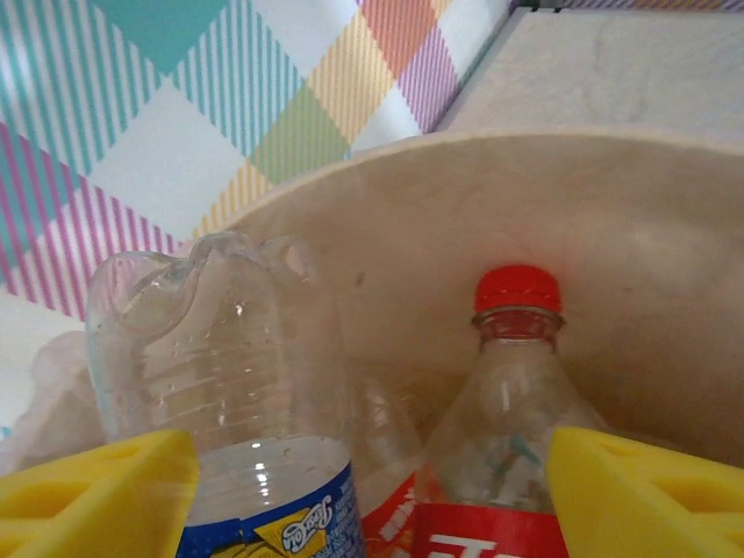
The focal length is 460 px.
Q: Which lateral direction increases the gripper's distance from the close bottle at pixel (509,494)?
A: left
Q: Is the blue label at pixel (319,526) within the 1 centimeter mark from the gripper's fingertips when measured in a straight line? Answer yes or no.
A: No
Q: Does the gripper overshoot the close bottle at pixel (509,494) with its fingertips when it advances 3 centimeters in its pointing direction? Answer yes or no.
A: Yes
